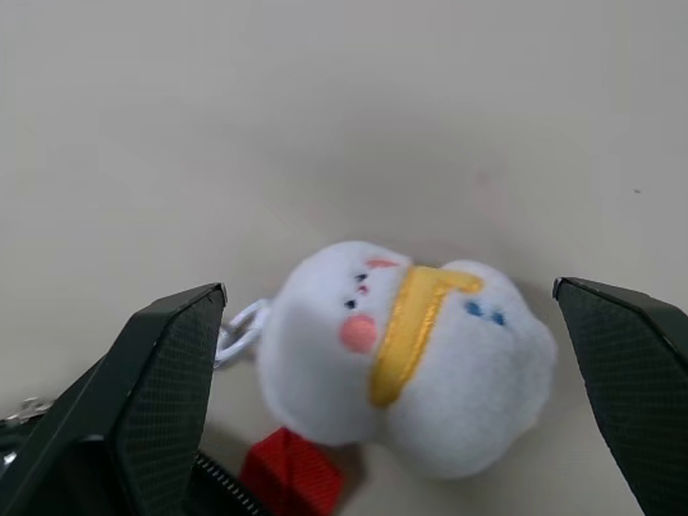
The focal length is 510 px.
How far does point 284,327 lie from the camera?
0.128m

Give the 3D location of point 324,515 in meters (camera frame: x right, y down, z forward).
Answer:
(-0.005, 0.068, 0.133)

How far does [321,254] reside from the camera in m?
0.135

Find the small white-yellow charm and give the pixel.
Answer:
(402,353)

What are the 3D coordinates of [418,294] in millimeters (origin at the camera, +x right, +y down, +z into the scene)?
(17, 9, 118)

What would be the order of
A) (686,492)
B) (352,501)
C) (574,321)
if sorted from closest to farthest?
(686,492)
(574,321)
(352,501)

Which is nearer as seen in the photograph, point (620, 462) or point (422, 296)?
point (620, 462)

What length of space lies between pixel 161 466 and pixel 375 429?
0.201 ft

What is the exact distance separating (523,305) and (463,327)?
21mm

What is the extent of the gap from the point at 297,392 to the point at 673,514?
79 mm

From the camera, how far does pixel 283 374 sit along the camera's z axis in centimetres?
12.6

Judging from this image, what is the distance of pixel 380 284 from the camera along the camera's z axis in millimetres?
124

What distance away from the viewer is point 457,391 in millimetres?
111

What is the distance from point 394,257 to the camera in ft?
0.439

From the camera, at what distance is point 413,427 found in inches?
4.50

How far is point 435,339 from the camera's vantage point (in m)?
0.113

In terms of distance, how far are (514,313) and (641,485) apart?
4.9 centimetres

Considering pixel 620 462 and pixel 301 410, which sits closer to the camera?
pixel 620 462
